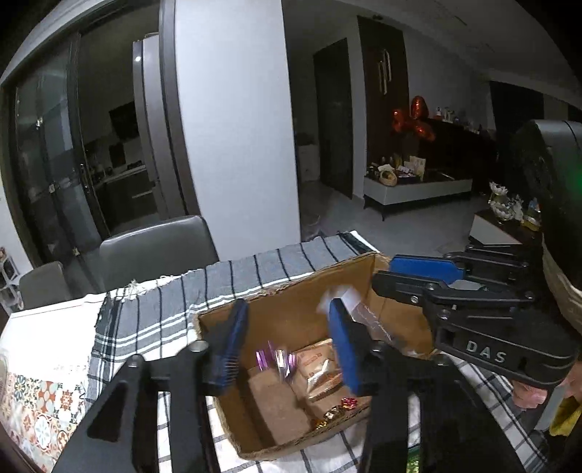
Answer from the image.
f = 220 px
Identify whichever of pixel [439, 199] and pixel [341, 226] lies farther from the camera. Pixel [439, 199].
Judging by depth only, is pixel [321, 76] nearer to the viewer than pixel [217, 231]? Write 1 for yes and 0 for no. 0
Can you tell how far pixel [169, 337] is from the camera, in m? About 0.35 m.
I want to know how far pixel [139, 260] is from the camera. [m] About 0.52 m.
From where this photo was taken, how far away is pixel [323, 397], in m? About 0.25 m.
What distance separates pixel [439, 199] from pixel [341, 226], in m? About 1.78 m.
